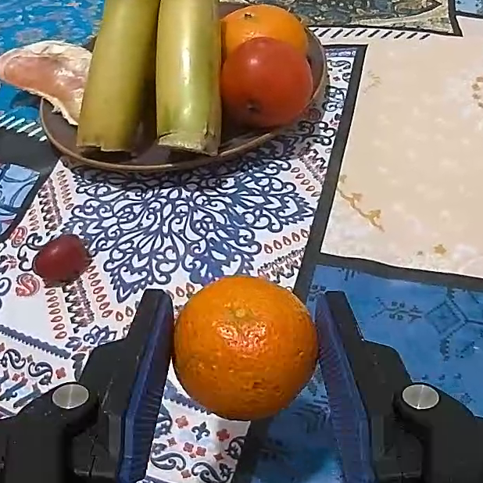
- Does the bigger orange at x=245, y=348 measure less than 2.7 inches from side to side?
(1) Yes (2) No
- 1
